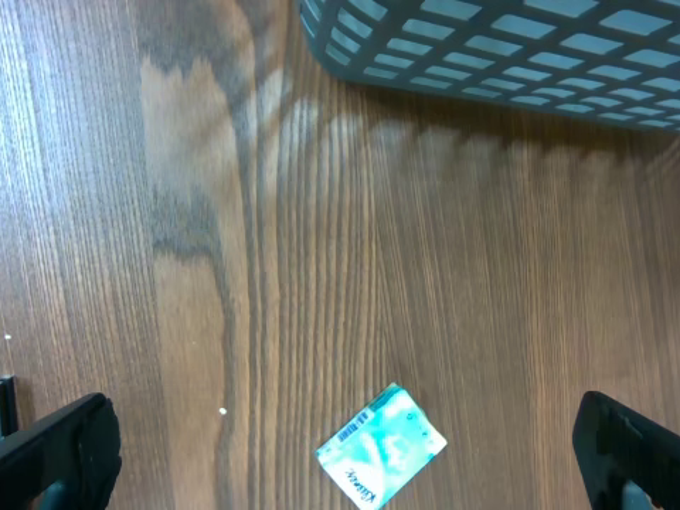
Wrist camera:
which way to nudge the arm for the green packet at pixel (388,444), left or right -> right
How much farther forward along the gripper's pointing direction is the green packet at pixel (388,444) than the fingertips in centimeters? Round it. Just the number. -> 15
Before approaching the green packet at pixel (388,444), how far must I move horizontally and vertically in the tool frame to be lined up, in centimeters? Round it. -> right by 3 and down by 18
